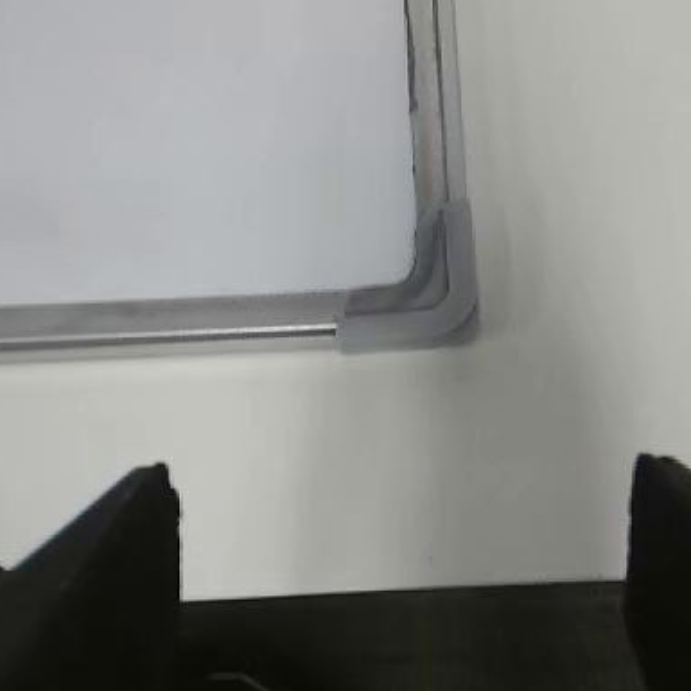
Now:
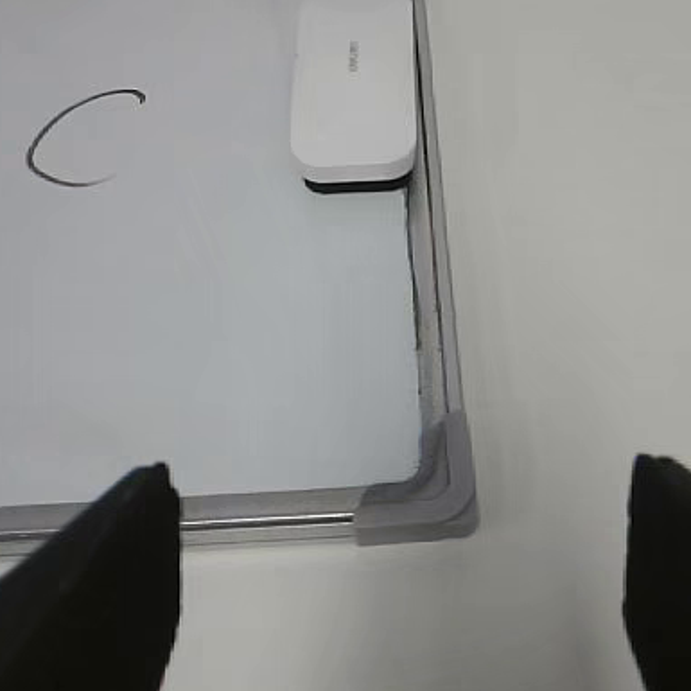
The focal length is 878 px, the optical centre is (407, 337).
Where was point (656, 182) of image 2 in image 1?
out of view
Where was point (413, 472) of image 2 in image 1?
[406, 272]
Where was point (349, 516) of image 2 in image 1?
[331, 328]
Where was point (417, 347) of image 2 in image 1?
[411, 108]
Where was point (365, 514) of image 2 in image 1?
[350, 326]
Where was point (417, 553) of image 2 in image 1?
[410, 364]
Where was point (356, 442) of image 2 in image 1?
[338, 233]
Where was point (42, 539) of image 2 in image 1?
out of view
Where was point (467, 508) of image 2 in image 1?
[467, 322]
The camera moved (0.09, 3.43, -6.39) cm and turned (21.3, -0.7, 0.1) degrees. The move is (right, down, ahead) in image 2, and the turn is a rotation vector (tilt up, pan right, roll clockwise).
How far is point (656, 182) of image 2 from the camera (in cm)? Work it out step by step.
Match in image 1: out of view, so can't triangulate
Depth ≈ 44.3 cm
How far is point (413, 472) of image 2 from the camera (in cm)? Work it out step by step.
Match in image 1: (406, 272)
Lens distortion: small
Without the rotation = (406, 272) rotated by (-21.3, 0.7, -0.1) degrees = (417, 607)
Parallax in y = 607 − 472 = 135 px
Pixels from centre = 607 − 337 = 270 px
Depth = (focal length × move down − pixels from centre × move ahead) ÷ parallax = (878 × 3.43 − 270 × (-6.39)) ÷ 135 = (3011.54 − (-1725.3)) ÷ 135 = 4736.84 ÷ 135 = 35.1 cm
